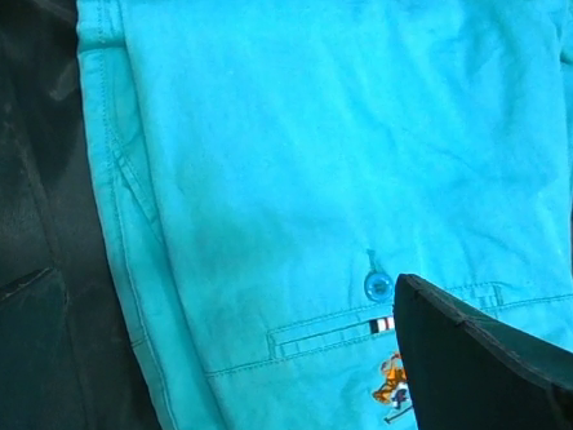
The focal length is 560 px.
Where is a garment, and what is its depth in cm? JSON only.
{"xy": [340, 155], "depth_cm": 29.5}
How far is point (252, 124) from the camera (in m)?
0.28
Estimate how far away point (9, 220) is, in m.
0.22
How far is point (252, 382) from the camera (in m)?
0.27
